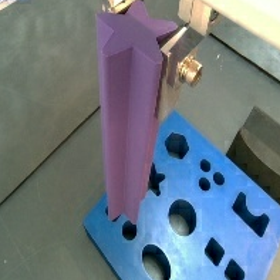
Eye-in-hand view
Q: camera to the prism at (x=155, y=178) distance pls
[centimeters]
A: 39 centimetres.
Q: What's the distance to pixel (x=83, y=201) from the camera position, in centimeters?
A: 40 centimetres.
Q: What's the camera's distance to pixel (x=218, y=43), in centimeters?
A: 60 centimetres.
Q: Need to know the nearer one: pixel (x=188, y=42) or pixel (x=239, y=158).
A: Pixel (x=188, y=42).
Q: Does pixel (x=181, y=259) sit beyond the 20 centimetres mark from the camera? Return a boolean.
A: True
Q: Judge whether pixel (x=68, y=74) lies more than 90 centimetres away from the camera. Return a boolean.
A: False
